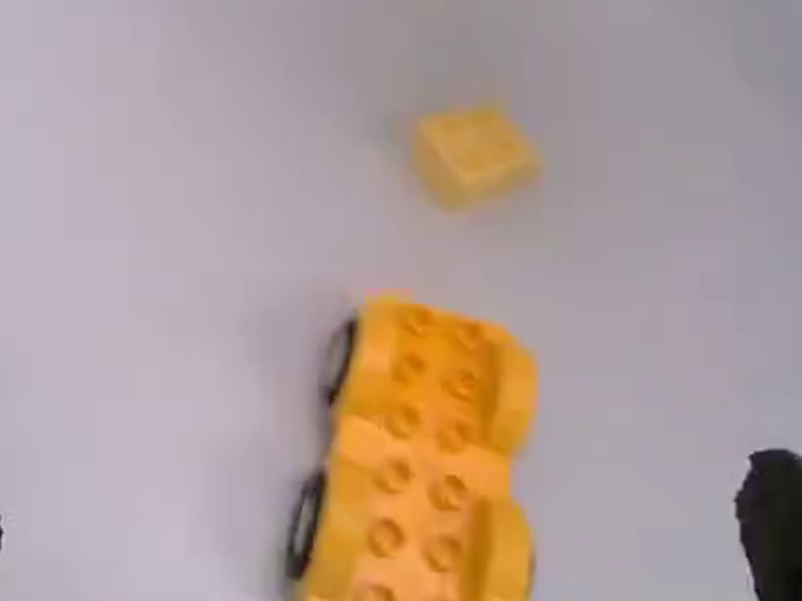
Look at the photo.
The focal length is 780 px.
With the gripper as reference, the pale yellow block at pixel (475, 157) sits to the right.
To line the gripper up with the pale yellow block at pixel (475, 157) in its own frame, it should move 1.5 in to the right and 1.3 in down.
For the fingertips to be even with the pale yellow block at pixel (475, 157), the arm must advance 7.7 in.
